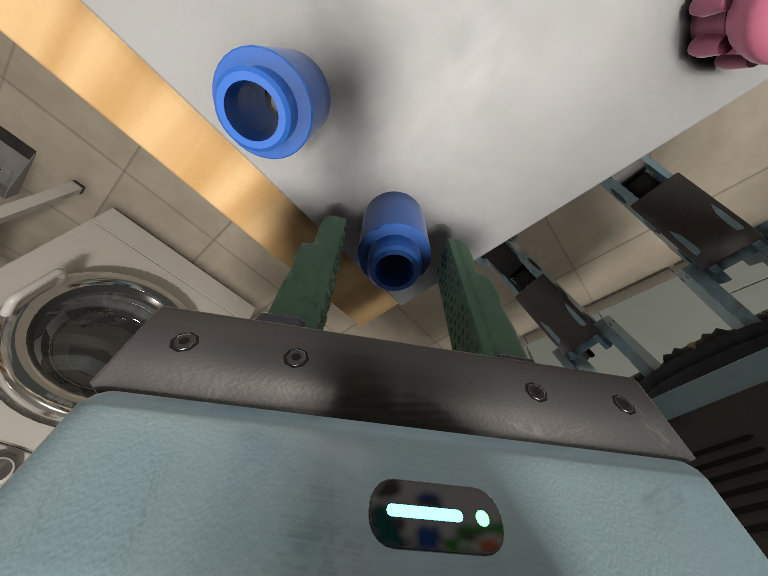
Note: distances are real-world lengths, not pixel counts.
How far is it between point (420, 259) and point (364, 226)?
34 mm

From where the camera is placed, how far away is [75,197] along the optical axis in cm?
106.1

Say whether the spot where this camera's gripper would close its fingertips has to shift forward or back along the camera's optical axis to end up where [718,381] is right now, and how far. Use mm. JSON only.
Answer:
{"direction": "forward", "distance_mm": 150}

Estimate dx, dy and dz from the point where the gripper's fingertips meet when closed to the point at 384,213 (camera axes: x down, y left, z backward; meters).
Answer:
(-0.014, 0.004, 0.010)

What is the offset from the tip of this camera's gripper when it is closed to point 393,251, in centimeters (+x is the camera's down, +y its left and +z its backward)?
(0.6, 0.1, 2.5)

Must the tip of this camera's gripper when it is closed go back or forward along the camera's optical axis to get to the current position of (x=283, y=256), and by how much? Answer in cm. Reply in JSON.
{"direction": "forward", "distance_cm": 4.6}

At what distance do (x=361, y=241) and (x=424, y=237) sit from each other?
0.028 m

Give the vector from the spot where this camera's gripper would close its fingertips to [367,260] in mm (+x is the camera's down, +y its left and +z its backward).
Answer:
(8, 12, 10)

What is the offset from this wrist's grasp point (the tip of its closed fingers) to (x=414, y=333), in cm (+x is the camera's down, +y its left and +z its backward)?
(23.5, -13.9, -128.4)

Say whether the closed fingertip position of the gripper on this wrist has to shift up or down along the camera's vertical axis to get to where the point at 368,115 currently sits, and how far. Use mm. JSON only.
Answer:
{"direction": "up", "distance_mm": 59}

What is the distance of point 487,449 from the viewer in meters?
0.052

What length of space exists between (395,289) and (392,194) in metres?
0.054

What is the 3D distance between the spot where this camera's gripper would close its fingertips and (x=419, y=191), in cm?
3.5

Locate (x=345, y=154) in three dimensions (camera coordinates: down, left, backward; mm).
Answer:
(-67, 19, -152)

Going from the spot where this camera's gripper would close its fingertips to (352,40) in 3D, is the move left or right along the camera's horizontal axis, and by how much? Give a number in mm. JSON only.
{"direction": "left", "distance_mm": 18}

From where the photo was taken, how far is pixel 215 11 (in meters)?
0.120

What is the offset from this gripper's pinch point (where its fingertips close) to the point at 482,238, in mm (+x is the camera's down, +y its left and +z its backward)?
(-8, -53, -27)

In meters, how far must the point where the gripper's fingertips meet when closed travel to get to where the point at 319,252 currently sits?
0.048

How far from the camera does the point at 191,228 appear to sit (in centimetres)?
112.6

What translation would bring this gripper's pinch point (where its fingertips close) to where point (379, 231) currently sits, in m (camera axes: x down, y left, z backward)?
(-0.004, 0.007, 0.019)
